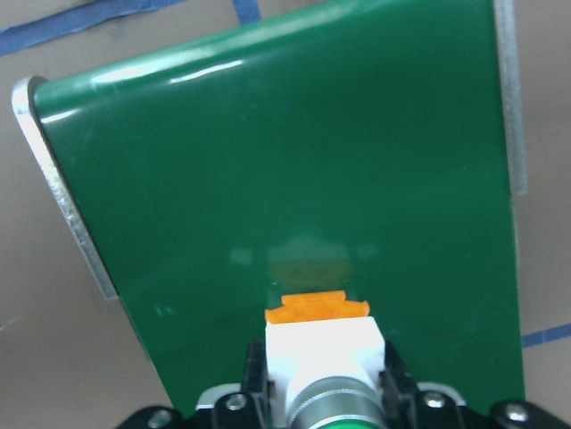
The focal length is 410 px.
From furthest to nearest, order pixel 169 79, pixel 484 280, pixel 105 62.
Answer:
pixel 105 62 → pixel 484 280 → pixel 169 79

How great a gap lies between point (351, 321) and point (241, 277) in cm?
4.4

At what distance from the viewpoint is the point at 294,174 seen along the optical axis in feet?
0.469

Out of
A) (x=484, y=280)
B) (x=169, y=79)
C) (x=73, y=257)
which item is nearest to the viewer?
(x=169, y=79)

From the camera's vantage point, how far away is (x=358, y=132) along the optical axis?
139mm

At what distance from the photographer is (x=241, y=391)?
118mm

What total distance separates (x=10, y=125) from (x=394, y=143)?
7.33 inches

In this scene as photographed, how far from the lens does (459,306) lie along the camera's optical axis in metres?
0.162

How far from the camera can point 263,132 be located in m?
0.138

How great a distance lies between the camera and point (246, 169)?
0.466 feet

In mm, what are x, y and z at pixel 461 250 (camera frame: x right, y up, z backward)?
(64, -14, -154)

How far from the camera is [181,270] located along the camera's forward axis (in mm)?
153

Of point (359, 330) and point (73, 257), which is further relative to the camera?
point (73, 257)

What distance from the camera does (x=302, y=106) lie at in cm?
13.6

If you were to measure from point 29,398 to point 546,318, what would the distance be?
327mm

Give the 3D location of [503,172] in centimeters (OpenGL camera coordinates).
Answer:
(7.5, 1.4, -14.4)

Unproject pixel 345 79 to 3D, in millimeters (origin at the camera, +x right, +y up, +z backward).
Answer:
(18, 43, -133)

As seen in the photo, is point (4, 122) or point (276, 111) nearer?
point (276, 111)

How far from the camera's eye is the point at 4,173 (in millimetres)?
211

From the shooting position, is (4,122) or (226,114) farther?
(4,122)

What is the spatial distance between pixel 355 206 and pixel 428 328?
2.39 inches

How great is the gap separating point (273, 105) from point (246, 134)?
0.013 m

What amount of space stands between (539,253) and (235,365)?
18.4cm
